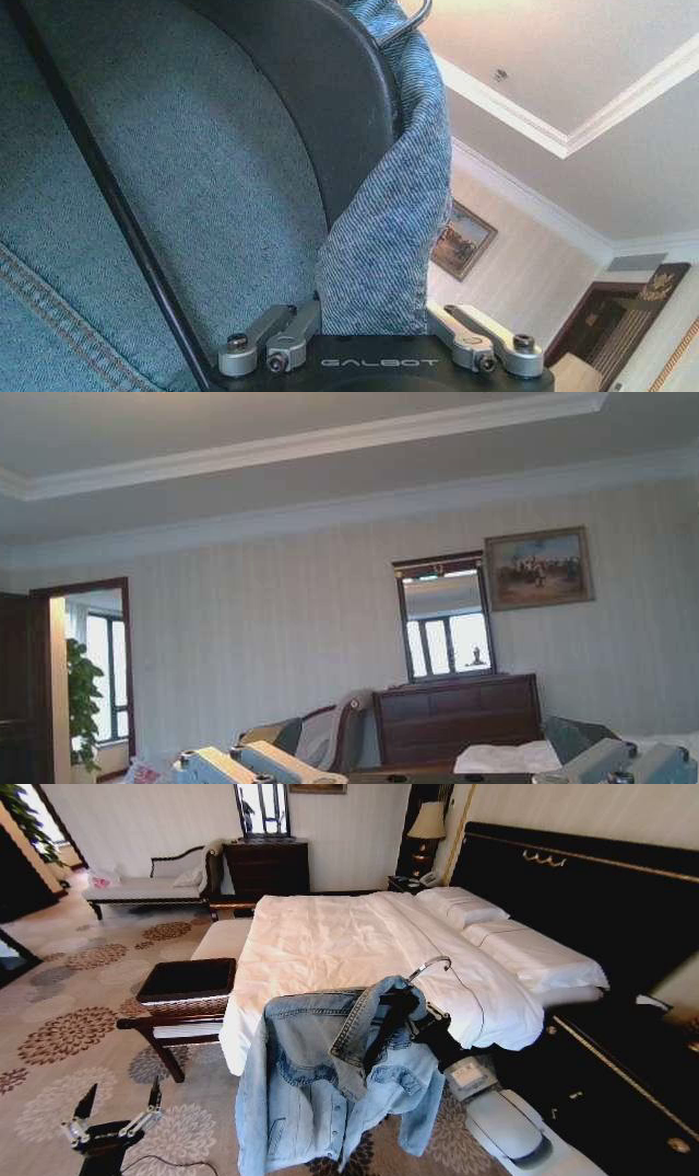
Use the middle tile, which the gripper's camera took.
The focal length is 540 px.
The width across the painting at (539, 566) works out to 0.81 m.
